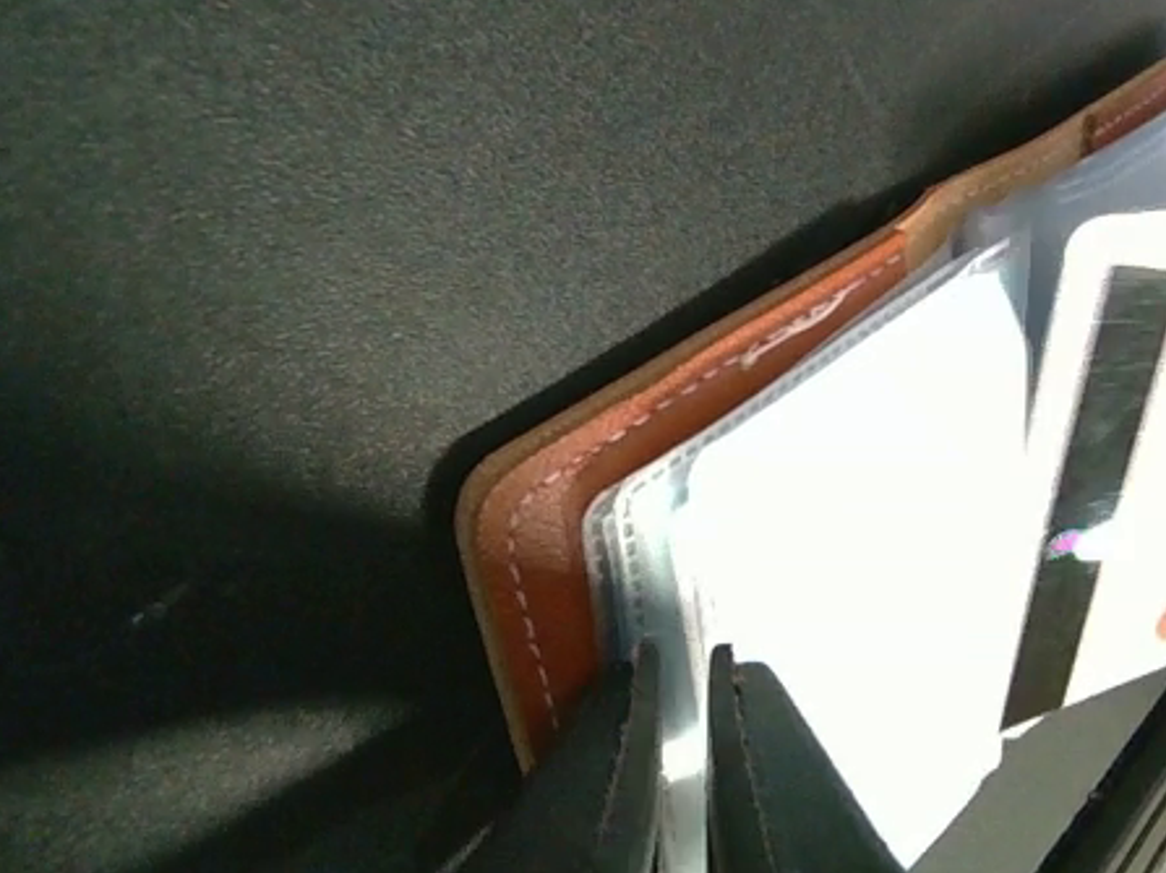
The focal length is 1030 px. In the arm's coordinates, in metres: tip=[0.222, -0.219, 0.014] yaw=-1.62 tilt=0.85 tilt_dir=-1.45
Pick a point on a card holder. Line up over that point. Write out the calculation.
Card holder: pixel (528, 561)
Where the gripper would land: (684, 712)
Offset right in the picture ≈ -0.014 m
Offset up in the picture ≈ 0.020 m
Picture right, in the arm's axes = (cos(yaw), sin(yaw)) = (cos(-1.62), sin(-1.62)) = (-0.049, -0.999)
Picture up, in the arm's axes = (-sin(yaw), cos(yaw)) = (0.999, -0.049)
Move = offset right * picture right + offset up * picture up = -0.014 * (-0.049, -0.999) + 0.020 * (0.999, -0.049) = (0.021, 0.013) m
New position = tip + move = (0.222, -0.219) + (0.021, 0.013) = (0.243, -0.206) m
Length of the move = sqrt(0.021^2 + 0.013^2) = 0.025 m
Lined up to begin with (within 0.02 m)? 0.025 >= 0.02, so no
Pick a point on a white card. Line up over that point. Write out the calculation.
White card: pixel (859, 509)
Where the gripper would land: (684, 712)
Offset right in the picture ≈ 0.025 m
Offset up in the picture ≈ 0.012 m
Picture right, in the arm's axes = (cos(yaw), sin(yaw)) = (cos(-1.62), sin(-1.62)) = (-0.049, -0.999)
Picture up, in the arm's axes = (-sin(yaw), cos(yaw)) = (0.999, -0.049)
Move = offset right * picture right + offset up * picture up = 0.025 * (-0.049, -0.999) + 0.012 * (0.999, -0.049) = (0.011, -0.026) m
New position = tip + move = (0.222, -0.219) + (0.011, -0.026) = (0.233, -0.245) m
Length of the move = sqrt(0.011^2 + (-0.026)^2) = 0.028 m
Lined up to begin with (within 0.02 m)? 0.028 >= 0.02, so no
